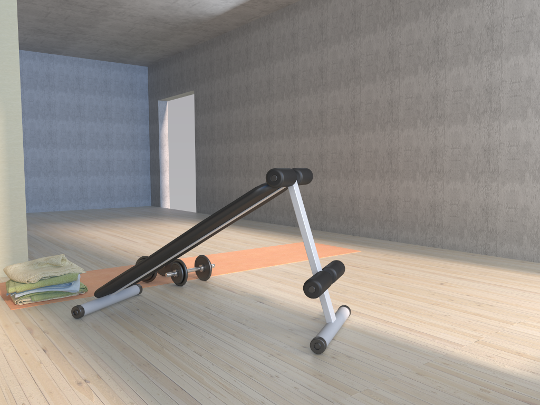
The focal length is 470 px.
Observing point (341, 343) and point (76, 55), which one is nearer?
point (341, 343)

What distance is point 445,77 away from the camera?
4186 millimetres

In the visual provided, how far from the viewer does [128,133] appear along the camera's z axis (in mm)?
9107

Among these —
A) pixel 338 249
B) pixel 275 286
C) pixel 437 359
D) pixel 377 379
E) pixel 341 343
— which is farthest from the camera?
pixel 338 249

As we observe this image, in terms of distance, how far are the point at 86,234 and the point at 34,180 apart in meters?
3.47

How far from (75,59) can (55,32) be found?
1.58m

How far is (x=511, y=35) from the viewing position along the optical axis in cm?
372

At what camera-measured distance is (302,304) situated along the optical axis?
2570 millimetres

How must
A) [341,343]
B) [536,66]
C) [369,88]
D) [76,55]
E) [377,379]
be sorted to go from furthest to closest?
[76,55] > [369,88] > [536,66] > [341,343] > [377,379]

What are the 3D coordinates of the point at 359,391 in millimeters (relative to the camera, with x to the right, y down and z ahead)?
(300, 634, 1572)

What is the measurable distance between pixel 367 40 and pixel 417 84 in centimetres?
81

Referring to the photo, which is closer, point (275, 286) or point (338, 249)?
point (275, 286)

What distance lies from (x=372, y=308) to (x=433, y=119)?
2.44m

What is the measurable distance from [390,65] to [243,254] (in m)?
2.39

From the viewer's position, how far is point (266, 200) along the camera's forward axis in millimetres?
2248

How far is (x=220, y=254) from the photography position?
4.04 meters

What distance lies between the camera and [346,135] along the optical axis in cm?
516

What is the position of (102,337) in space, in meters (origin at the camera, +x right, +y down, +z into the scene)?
(-0.75, 0.60, 2.09)

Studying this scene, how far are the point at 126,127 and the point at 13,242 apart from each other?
612cm

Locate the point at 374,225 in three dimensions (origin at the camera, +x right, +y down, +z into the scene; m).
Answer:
(1.10, 0.24, 4.92)

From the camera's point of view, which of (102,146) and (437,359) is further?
(102,146)

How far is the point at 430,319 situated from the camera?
2307 mm

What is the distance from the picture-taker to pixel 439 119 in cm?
425
